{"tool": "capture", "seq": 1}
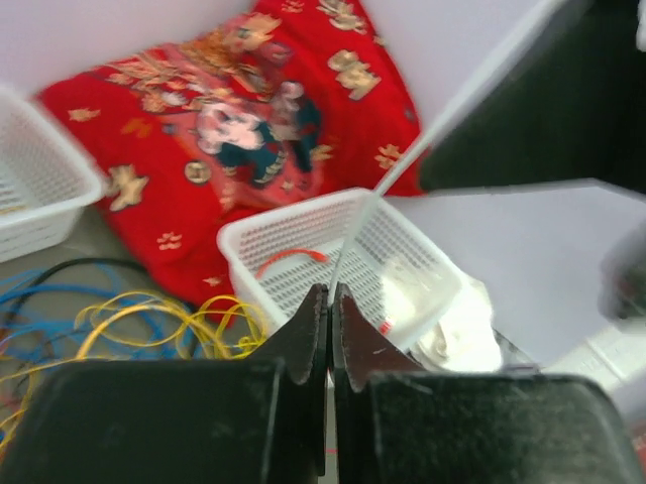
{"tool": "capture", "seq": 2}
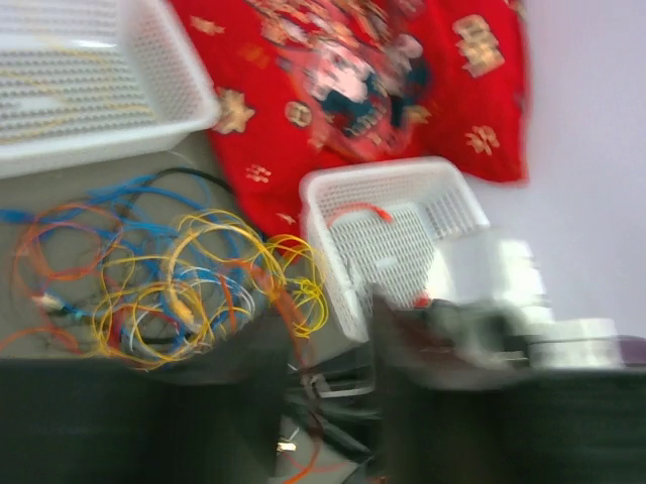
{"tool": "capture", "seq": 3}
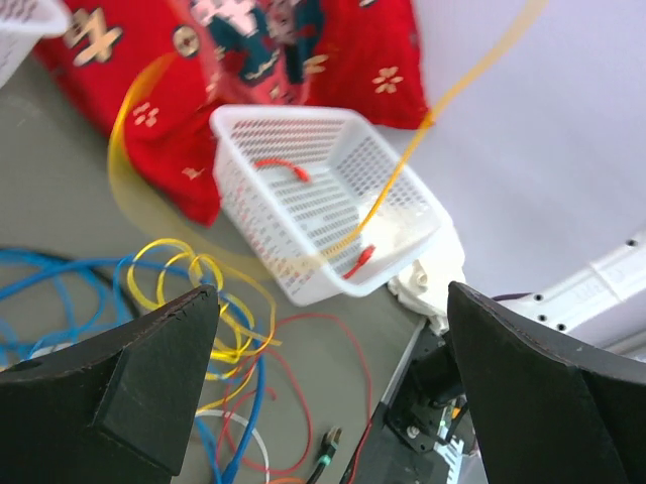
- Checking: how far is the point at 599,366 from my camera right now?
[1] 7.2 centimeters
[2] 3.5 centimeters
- [1]
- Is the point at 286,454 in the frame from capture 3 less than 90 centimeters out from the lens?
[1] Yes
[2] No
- [1]
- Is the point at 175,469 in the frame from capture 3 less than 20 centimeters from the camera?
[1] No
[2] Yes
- [2]
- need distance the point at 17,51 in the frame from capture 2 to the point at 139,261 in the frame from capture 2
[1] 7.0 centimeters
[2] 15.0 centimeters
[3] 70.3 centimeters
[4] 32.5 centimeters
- [4]
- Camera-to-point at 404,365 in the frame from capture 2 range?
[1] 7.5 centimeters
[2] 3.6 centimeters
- [1]
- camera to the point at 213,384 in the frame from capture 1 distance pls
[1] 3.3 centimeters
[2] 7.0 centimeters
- [1]
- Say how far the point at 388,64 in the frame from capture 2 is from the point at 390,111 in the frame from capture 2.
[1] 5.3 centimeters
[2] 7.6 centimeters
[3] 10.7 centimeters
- [2]
